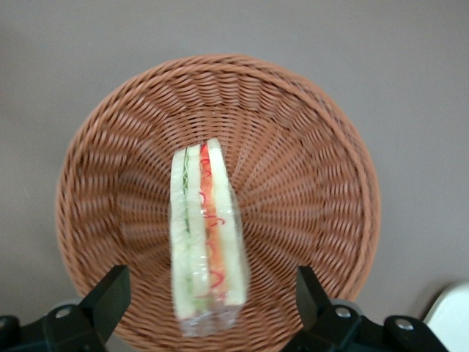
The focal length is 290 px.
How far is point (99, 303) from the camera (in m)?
0.115
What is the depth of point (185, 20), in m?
0.286
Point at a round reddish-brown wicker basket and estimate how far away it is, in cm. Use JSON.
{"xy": [300, 166], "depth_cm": 29.2}
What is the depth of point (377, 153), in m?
0.305
